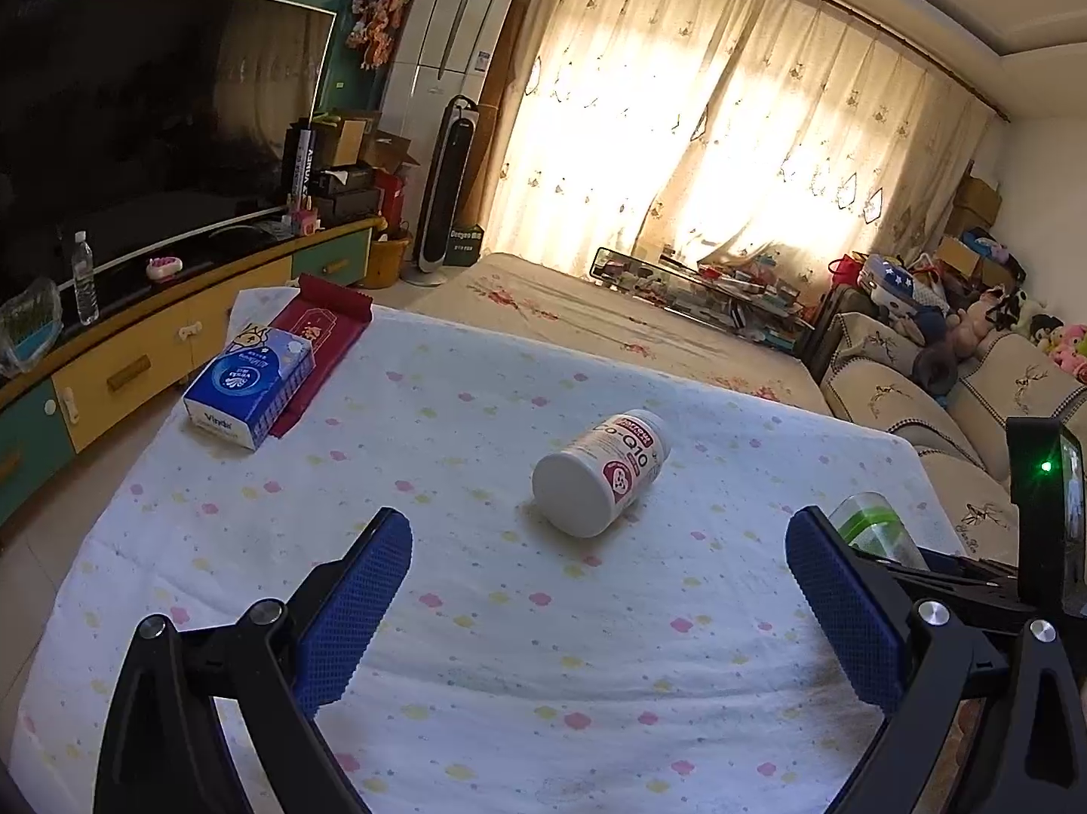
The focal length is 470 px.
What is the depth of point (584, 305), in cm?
214.0
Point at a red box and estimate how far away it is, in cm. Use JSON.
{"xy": [327, 337], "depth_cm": 28.0}
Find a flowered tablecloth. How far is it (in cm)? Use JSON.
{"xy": [485, 646], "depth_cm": 16.7}
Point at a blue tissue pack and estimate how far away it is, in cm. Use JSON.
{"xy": [247, 390], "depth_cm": 20.1}
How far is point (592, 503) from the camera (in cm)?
21.9
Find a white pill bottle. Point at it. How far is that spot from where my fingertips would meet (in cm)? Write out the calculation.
Where the fingertips would meet: pixel (592, 509), depth ≈ 13.1 cm
White pill bottle: pixel (602, 472), depth ≈ 21.7 cm
Forward = object depth − fingertip depth = 21.7 − 13.1 = 8.6 cm
Right of the fingertips ≈ 0.5 cm
Down from the fingertips ≈ 0.5 cm
Straight-line distance = √(forward² + right² + down²) = √(8.6² + 0.5² + 0.5²) = 8.6 cm
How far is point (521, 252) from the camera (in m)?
2.798
